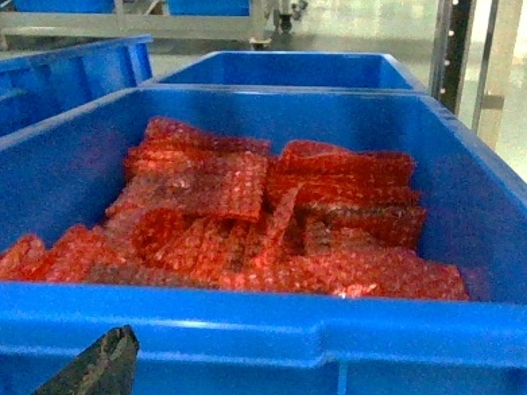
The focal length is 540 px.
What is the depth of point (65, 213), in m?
0.442
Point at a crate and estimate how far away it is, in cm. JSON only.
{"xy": [223, 68], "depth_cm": 103.3}
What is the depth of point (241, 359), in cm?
17.9
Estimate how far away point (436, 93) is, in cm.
89.3
